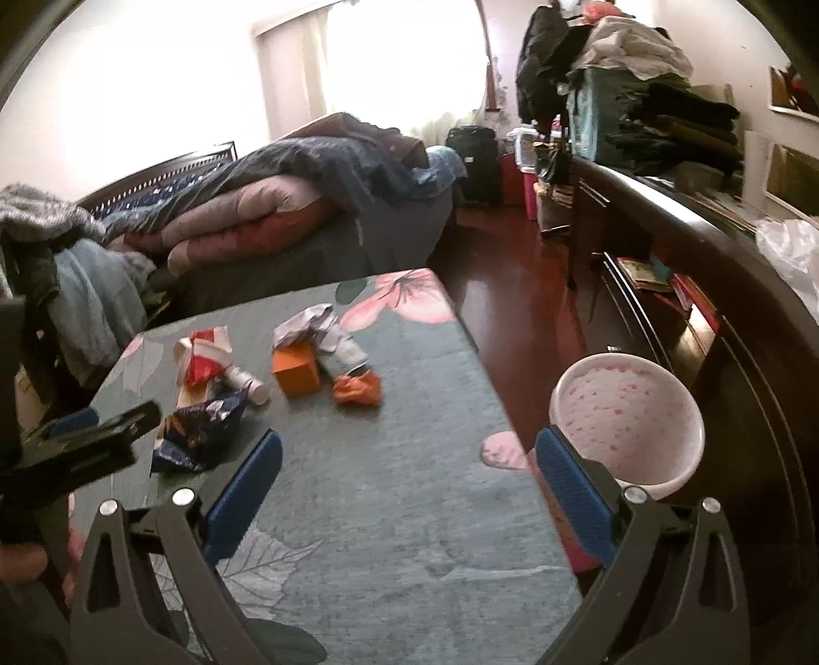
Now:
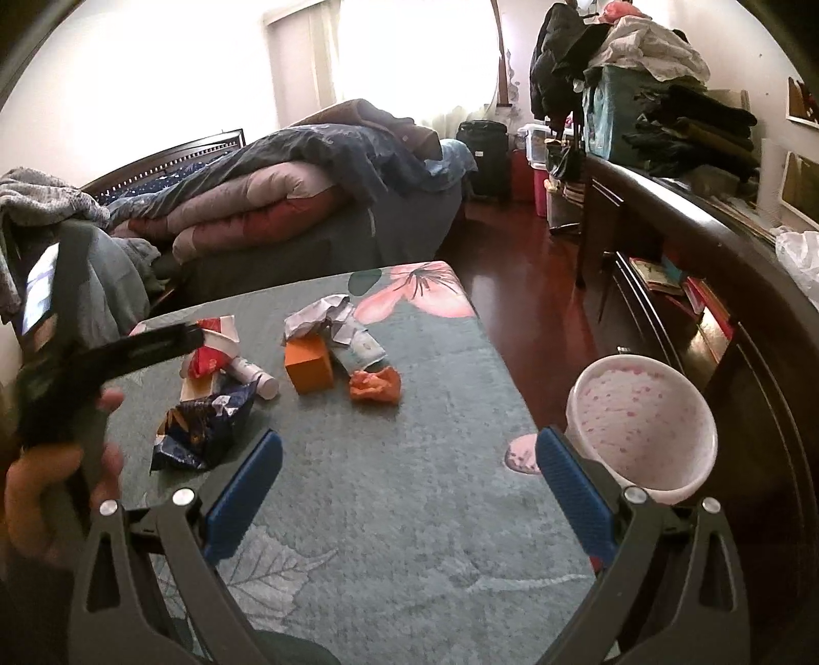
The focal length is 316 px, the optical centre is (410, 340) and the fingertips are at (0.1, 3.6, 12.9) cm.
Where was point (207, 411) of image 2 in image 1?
[202, 416]
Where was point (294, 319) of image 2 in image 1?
[282, 329]
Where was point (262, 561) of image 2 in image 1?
[253, 554]
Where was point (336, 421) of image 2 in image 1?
[322, 423]
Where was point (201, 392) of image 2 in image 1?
[197, 398]
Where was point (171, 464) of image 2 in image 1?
[169, 466]
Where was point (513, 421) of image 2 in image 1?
[488, 419]
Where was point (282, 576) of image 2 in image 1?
[271, 567]
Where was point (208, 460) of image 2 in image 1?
[204, 462]
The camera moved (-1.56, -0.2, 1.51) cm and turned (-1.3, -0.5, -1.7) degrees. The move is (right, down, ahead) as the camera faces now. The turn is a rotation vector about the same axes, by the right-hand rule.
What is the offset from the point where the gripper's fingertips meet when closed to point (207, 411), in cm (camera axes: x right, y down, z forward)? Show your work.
In image 1: (202, 416)
Lens distortion: too large to triangulate
Depth by eye ≈ 21.0 cm
Right of the camera ≈ -16.3 cm
Down from the camera ≈ 5.7 cm
From the fingertips = (right, down, depth) - fingertips = (-16.3, 5.7, 21.0) - (0.1, 3.6, 12.9) = (-16.4, 2.1, 8.1) cm
Would closing now pinch that exact spot? no
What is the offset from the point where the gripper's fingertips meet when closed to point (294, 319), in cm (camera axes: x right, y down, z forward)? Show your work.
In image 1: (282, 329)
Lens distortion: small
With the camera's turn undone = (282, 329) rotated by (1.3, 0.5, 1.7) degrees = (286, 318)
Parallax in x = 286 - 294 = -8 px, too small to triangulate
Depth by eye ≈ 28.1 cm
Right of the camera ≈ -10.8 cm
Down from the camera ≈ -1.9 cm
From the fingertips = (right, down, depth) - fingertips = (-10.8, -1.9, 28.1) - (0.1, 3.6, 12.9) = (-10.9, -5.5, 15.2) cm
Would closing now pinch that exact spot? no
